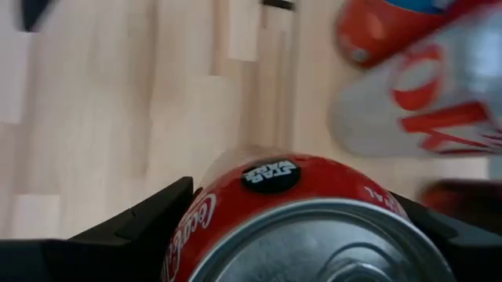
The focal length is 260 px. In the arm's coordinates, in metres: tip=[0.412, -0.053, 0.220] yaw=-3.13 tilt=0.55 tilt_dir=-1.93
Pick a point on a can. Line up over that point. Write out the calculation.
Can: at (292, 220)
Spot straight below the gripper: (274, 186)
Error right in the image ≈ -0.013 m, ignoring height (the point only appears right of the landing spot because of the viewpoint)
Error up in the image ≈ -0.007 m
Image right, in the arm's axes = (cos(yaw), sin(yaw)) = (cos(-3.13), sin(-3.13)) = (-1.000, -0.012)
Image up, in the arm's axes = (-sin(yaw), cos(yaw)) = (0.012, -1.000)
Move = error right * image right + error up * image up = -0.013 * (-1.000, -0.012) + (-0.007) * (0.012, -1.000) = (0.013, 0.007) m
Goal = tip + move = (0.412, -0.053) + (0.013, 0.007) = (0.425, -0.046) m
Distance to move = sqrt(0.013^2 + 0.007^2) = 0.015 m
Lined up to begin with (within 0.02 m)? 0.015 < 0.02, so yes
